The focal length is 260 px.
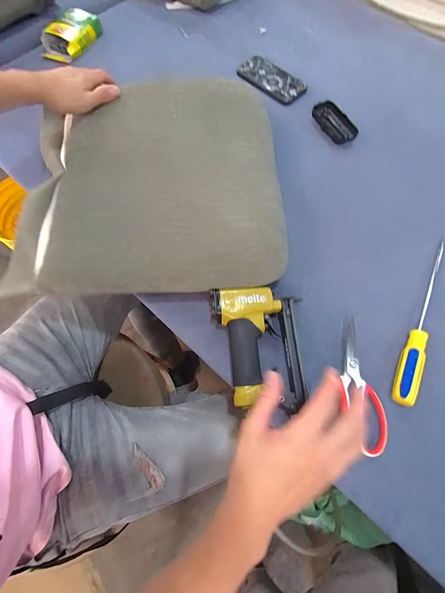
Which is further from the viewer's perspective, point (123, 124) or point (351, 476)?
point (123, 124)

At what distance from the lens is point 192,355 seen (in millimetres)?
1061

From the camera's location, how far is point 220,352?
39.7 centimetres

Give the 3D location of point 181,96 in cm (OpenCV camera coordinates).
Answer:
(-7.6, -37.7, 48.7)

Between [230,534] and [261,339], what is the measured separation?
0.227 m

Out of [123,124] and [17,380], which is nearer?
[17,380]

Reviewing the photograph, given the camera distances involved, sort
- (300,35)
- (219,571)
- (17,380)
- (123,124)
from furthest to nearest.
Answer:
(300,35), (123,124), (17,380), (219,571)

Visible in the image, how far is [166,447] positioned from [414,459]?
353 mm

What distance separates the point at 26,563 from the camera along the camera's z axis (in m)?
0.364

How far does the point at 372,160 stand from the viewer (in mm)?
537

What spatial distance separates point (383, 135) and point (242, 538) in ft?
2.440

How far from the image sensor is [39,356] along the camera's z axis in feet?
1.468

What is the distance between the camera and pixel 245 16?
700 millimetres

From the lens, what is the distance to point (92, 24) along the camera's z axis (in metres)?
0.618

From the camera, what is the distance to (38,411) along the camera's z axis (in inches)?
14.90

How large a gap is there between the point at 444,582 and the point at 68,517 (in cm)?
49.9

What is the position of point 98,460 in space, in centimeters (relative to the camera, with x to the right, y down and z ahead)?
(-19.0, 25.2, 39.7)

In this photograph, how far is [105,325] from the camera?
54.1 cm

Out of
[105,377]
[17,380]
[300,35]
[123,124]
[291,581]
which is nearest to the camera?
[17,380]

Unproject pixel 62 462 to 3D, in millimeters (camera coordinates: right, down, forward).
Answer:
(-227, 236, 368)

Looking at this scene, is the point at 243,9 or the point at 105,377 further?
the point at 243,9

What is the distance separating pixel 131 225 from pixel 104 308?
0.797 feet

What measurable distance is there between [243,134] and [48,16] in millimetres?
660
